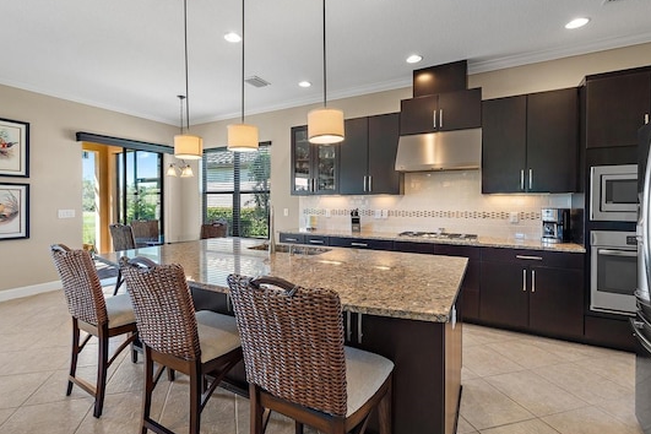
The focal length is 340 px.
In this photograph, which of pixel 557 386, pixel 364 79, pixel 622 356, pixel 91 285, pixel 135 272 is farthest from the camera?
pixel 364 79

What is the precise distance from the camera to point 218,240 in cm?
344

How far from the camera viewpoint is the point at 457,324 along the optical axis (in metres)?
2.06

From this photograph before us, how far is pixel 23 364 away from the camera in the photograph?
105 inches

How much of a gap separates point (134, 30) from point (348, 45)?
203 centimetres

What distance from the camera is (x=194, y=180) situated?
254 inches

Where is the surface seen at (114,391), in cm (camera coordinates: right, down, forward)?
(-146, 120, 233)

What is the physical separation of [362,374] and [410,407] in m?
0.39

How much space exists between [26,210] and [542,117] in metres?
6.30

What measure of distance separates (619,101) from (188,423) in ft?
13.5

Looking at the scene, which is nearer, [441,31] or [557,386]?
[557,386]

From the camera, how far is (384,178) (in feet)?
14.0

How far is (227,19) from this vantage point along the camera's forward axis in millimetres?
2816

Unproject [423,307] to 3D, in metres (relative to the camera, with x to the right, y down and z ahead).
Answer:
(0.38, 0.35, 1.36)

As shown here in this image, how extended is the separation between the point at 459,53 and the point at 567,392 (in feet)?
10.4

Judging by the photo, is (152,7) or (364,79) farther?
(364,79)

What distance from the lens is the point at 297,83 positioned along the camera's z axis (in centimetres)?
446

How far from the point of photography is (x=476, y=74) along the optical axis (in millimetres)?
3975

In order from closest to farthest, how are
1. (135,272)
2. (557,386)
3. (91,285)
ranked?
(135,272)
(91,285)
(557,386)

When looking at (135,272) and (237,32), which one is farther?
(237,32)

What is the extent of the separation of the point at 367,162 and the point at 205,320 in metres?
2.95

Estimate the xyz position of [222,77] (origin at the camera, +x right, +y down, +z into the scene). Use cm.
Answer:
(-131, -177, 417)

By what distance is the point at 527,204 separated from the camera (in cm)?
376
